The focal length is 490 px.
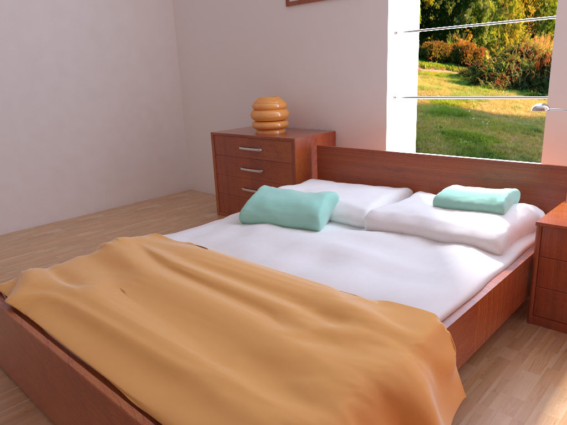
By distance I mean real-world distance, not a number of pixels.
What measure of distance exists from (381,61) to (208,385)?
7.73ft

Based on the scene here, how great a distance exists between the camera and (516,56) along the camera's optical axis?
430 centimetres

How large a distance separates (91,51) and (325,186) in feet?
7.27

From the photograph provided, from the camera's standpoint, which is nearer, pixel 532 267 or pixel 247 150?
pixel 532 267

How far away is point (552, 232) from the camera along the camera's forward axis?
184cm

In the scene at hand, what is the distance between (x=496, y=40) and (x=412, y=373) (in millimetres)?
4057

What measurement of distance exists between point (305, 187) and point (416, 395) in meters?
1.70

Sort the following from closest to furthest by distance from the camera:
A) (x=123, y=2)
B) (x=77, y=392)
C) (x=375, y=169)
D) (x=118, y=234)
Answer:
1. (x=77, y=392)
2. (x=375, y=169)
3. (x=118, y=234)
4. (x=123, y=2)

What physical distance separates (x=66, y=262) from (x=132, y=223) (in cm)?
163

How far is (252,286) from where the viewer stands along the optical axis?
63.6 inches

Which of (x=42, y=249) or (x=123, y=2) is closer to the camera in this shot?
(x=42, y=249)

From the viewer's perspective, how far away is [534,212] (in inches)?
83.7

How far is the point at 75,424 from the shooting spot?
1362 mm

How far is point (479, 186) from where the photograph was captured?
2.44 m

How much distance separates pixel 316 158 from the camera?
318 centimetres

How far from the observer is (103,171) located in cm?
393

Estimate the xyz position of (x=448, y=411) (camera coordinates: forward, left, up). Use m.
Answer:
(1.30, -0.44, -0.53)

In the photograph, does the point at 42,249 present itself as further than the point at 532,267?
Yes

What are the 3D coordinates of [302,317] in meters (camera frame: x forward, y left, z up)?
(1.38, -0.05, -0.30)

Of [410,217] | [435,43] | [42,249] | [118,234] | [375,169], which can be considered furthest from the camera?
[435,43]

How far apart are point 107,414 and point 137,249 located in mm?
919

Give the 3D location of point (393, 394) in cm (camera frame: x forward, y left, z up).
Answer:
(111, -25, -41)

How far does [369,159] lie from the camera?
2851 mm
